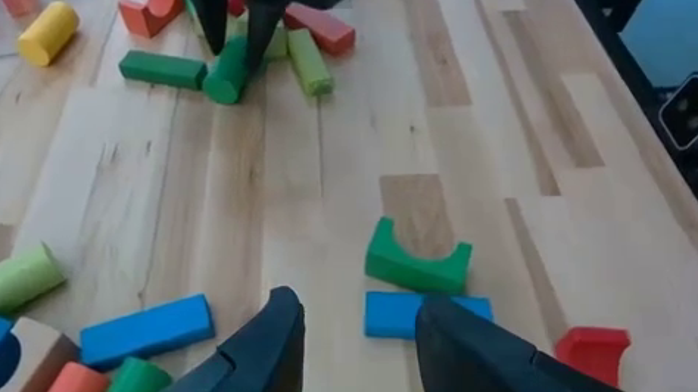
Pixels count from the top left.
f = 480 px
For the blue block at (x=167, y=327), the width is 26 millimeters.
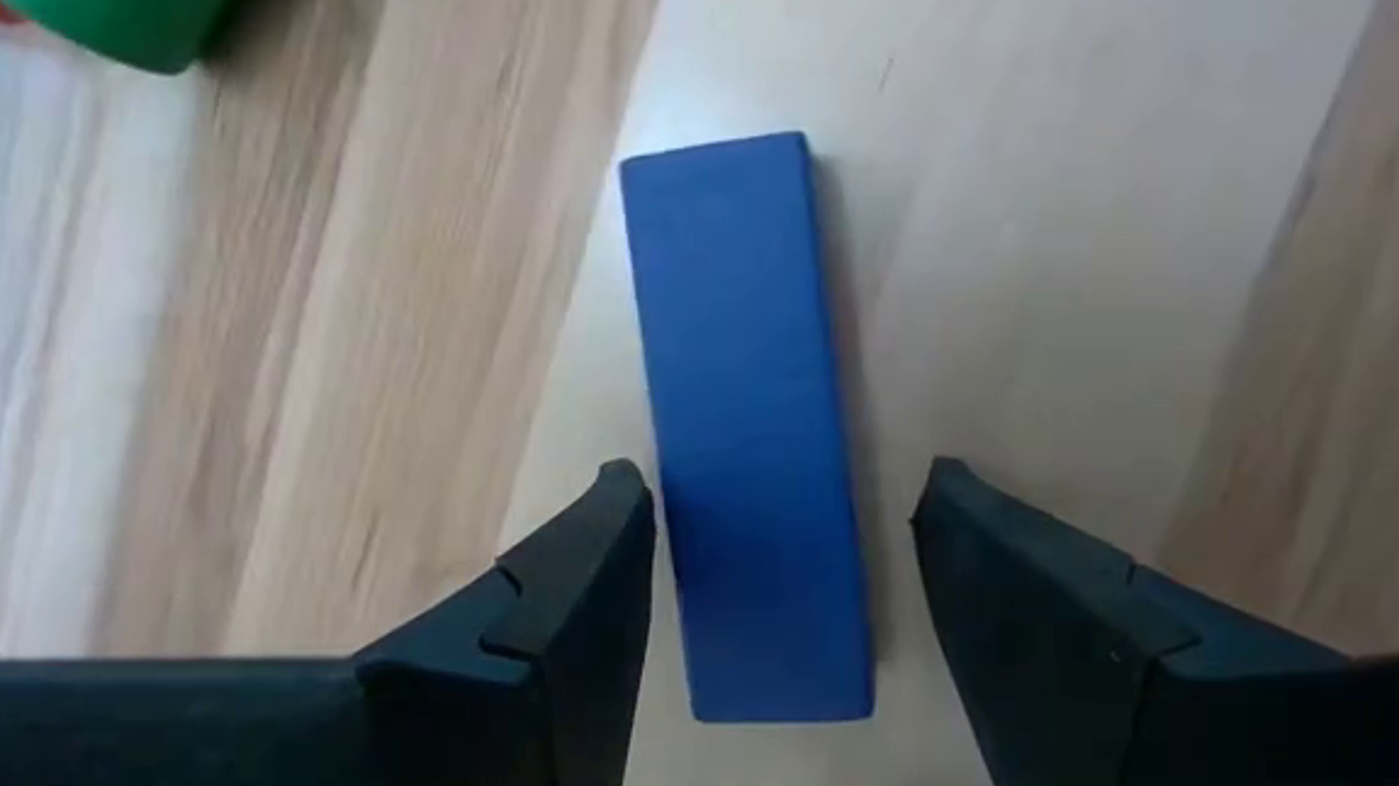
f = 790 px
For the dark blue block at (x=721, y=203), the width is 24 millimeters.
